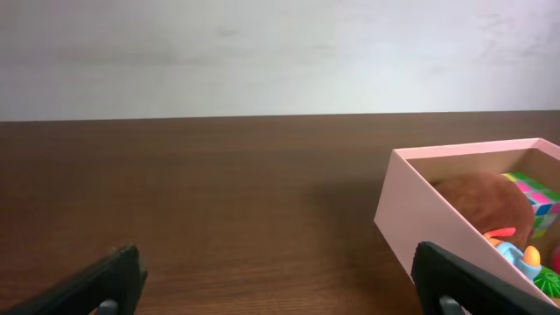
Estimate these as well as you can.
Give the straight-line distance between the brown plush toy and the tool tip. A rough figure will do. Reply in plain English. Straight-line range from the fingertips to the brown plush toy: 27 cm.
how far sideways is the colour cube from the tool tip
A rough figure will do. Reply in plain English. Relative to the jaws, the side-to-side position of the colour cube is 28 cm right.
how far is the colour cube in front of gripper along the direction its pointing
A rough figure will do. Reply in plain English. For the fingertips to be even with the colour cube, the arm must advance 18 cm.
